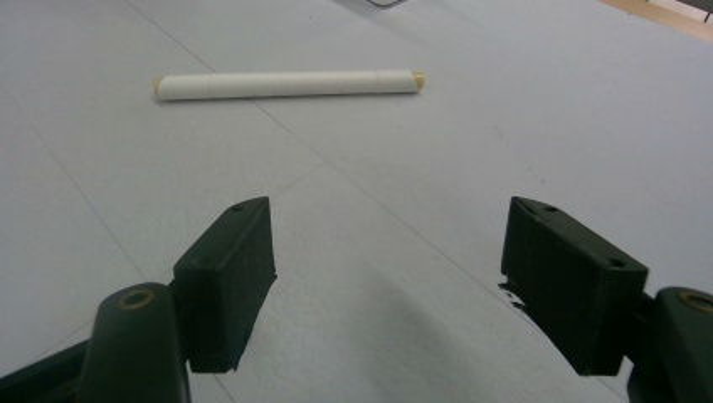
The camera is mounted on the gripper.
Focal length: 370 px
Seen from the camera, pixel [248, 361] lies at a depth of 12 centimeters.
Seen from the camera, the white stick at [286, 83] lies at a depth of 20 centimeters.
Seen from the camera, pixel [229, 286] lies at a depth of 7 centimeters.
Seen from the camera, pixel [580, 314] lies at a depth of 7 centimeters.
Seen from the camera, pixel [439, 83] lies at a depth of 23 centimeters.
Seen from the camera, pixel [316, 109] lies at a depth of 20 centimeters.
